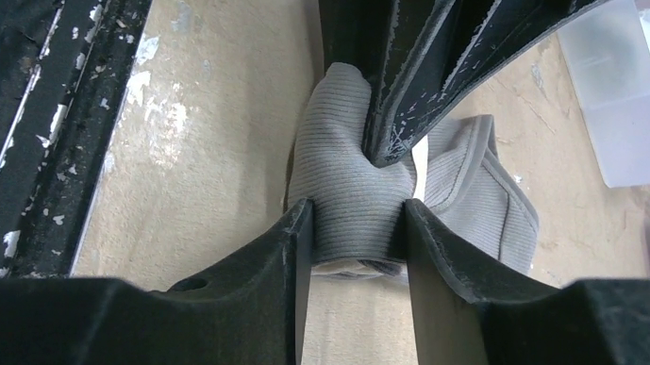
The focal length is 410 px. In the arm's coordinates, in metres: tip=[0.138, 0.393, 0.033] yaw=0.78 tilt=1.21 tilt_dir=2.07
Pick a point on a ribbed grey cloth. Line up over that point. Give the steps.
Ribbed grey cloth: pixel (476, 198)
Going straight down, the gripper lands at: (359, 207)
Offset right in the image ~ 0.081 m
Offset up in the image ~ 0.010 m
Image right, in the arm's axes = (cos(yaw), sin(yaw)) = (cos(0.78), sin(0.78)) = (0.711, 0.703)
Image up, in the arm's axes = (-sin(yaw), cos(yaw)) = (-0.703, 0.711)
Move = offset right * image right + offset up * image up = 0.081 * (0.711, 0.703) + 0.010 * (-0.703, 0.711) = (0.051, 0.064) m
New position = tip + move = (0.138, 0.393) + (0.051, 0.064) = (0.189, 0.457) m
Length of the move = sqrt(0.051**2 + 0.064**2) = 0.082 m
Lined up before moving (within 0.02 m)? 0.082 >= 0.02, so no
